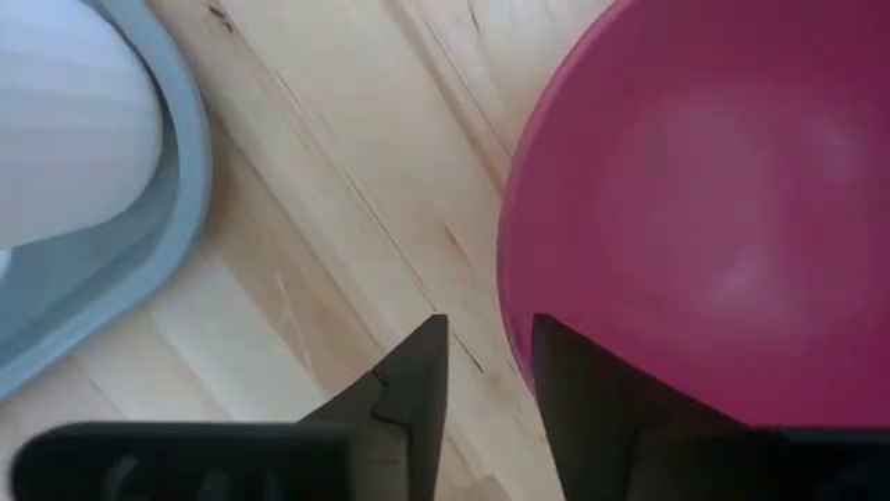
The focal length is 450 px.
Hey, is the hand aimed at the pink bowl located at [696, 209] to within about 50 mm?
Answer: No
How much does the wrist need to advance for the fingertips to be even with the pink bowl located at [696, 209]? Roughly is fine.
Answer: 64 mm
